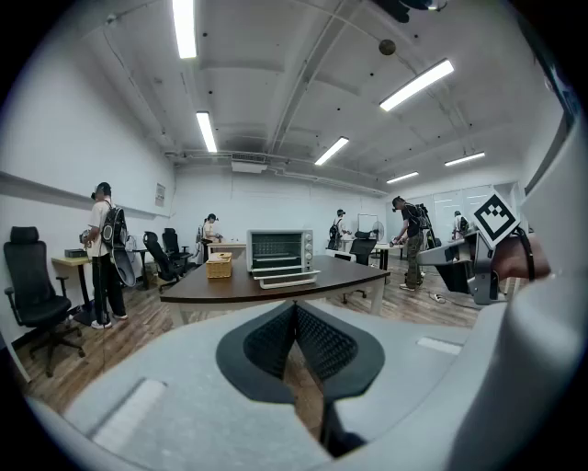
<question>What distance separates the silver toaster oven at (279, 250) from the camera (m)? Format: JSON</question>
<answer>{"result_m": 1.09}</answer>
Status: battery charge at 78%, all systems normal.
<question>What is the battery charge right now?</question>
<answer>The battery charge is at 78%.</answer>
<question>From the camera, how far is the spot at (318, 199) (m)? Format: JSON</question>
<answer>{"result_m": 4.73}</answer>
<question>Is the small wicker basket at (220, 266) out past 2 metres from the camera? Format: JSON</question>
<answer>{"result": false}</answer>
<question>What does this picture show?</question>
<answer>It shows a gripper's view of a bright workroom with a table in the middle, office chairs, and several people standing at work tables.</answer>
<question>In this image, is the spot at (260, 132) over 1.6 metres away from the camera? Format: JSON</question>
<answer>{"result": true}</answer>
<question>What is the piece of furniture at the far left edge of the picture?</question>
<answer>It is a black office chair with a high back.</answer>
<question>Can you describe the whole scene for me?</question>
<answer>This is a wide, fisheye view of a white room with a wooden floor and long ceiling lights. A dark table in the middle holds an oven and a basket, with the dark jaws of a gripper in front. Several people stand around the room near other tables, some of them wearing backpacks.</answer>
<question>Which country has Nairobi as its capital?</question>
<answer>Nairobi is the capital of Kenya.</answer>
